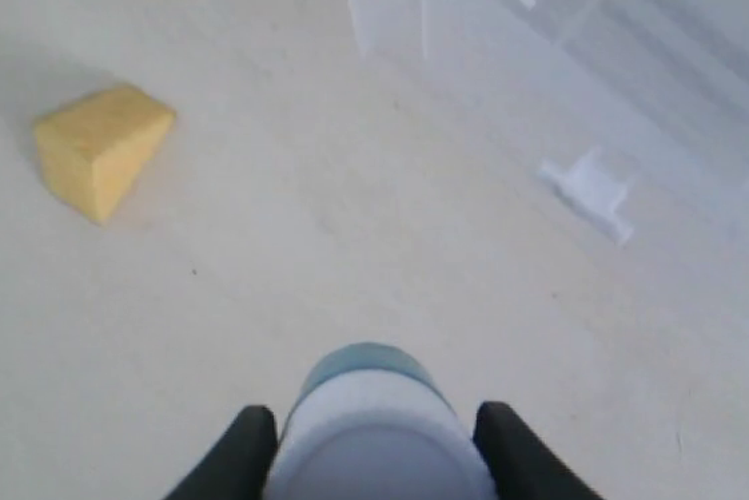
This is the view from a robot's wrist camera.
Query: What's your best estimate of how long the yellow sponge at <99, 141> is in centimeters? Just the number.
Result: 7.1
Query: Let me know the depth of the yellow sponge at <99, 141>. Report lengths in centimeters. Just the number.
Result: 31.9
